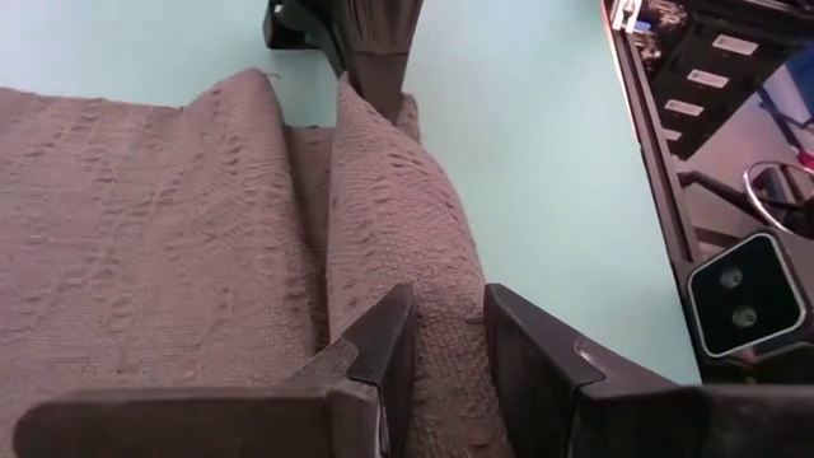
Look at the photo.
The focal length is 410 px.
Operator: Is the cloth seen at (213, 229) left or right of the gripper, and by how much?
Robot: 95 millimetres left
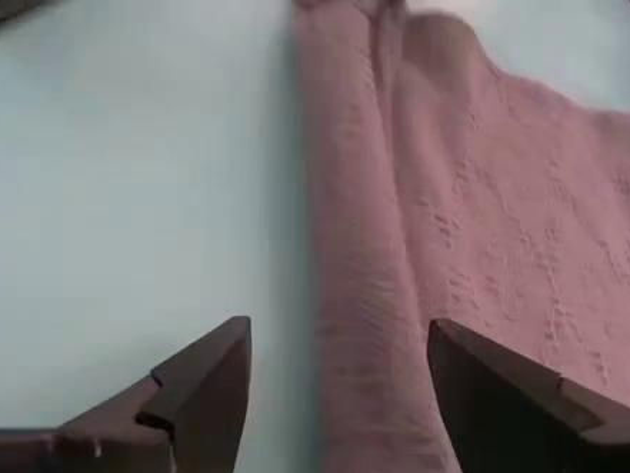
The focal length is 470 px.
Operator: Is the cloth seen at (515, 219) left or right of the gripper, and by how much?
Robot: 98 millimetres right
